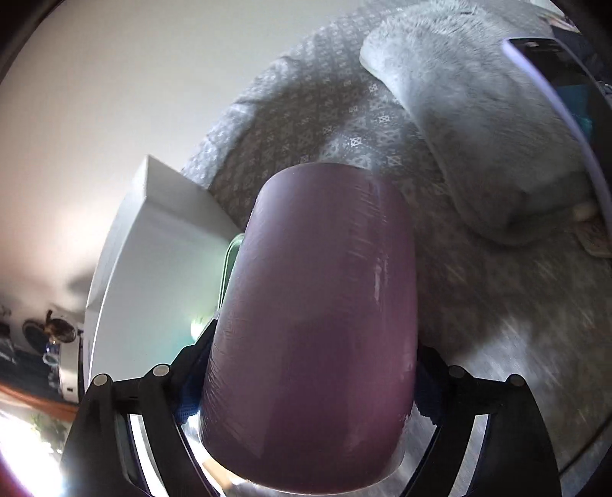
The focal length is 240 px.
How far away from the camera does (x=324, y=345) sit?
64 mm

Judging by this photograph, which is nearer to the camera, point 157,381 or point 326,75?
point 157,381

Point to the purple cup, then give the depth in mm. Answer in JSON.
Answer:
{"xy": [317, 325], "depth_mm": 67}

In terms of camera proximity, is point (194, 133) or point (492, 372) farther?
point (194, 133)

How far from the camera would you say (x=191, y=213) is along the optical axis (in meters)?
0.16

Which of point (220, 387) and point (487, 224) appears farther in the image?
point (487, 224)

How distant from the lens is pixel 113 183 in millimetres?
638

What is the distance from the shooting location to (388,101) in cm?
17.5

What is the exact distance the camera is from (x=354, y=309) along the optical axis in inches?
2.72

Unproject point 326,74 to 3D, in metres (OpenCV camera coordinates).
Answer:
(0.025, -0.242, 0.245)

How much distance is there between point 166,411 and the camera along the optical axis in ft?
0.16

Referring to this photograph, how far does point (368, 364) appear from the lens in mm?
63

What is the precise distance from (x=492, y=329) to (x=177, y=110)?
3.038 ft

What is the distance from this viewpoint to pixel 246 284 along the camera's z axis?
3.15 inches

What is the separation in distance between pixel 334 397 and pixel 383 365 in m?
0.02

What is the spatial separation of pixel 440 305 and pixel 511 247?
0.06 m

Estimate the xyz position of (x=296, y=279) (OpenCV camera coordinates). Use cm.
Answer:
(-0.3, 0.7, 7.4)

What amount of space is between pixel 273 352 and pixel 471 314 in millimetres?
105
